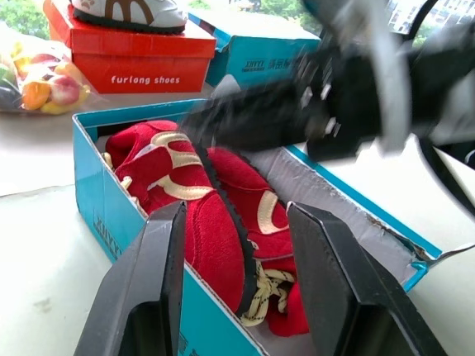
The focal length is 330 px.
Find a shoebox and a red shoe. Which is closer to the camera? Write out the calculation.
Shoebox: pixel (121, 61), depth ≈ 44.5 cm
Red shoe: pixel (156, 163), depth ≈ 20.2 cm
Depths: 20.2 < 44.5
Closer: red shoe
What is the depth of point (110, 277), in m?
0.07
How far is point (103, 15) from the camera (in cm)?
41.1
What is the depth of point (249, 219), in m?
0.21
